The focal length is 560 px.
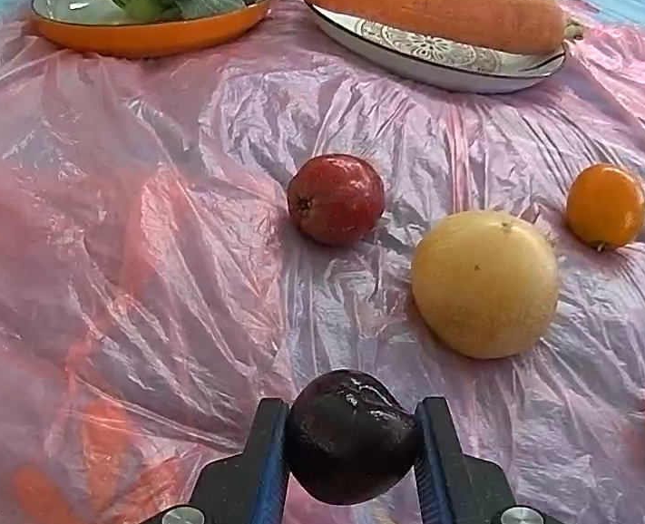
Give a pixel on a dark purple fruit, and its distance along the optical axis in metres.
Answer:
(351, 447), 0.103 metres

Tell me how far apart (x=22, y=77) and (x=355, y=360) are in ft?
0.73

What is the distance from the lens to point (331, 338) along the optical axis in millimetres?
172

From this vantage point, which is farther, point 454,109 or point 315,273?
point 454,109

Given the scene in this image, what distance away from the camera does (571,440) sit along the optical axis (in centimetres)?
15.9

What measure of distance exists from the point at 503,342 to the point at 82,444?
13.0 cm

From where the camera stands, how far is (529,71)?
1.078 feet

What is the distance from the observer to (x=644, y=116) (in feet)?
1.04

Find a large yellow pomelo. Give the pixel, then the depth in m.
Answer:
(485, 284), 0.167 m

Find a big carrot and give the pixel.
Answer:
[443,9]

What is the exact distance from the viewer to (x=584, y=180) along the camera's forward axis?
0.738 feet

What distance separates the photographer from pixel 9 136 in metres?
0.21

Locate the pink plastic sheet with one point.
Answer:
(73, 205)

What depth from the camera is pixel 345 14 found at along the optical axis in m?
0.32

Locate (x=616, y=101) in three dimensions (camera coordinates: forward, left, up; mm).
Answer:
(306, -184, 103)

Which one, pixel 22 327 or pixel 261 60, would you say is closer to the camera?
pixel 22 327

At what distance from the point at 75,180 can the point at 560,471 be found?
195 mm

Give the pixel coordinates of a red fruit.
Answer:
(336, 198)

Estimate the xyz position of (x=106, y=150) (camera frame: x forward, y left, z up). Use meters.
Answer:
(0.210, 0.087, 0.045)

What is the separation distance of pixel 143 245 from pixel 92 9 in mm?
250

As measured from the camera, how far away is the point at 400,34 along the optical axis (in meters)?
0.33

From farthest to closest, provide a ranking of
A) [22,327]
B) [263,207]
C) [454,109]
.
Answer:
[454,109] → [263,207] → [22,327]
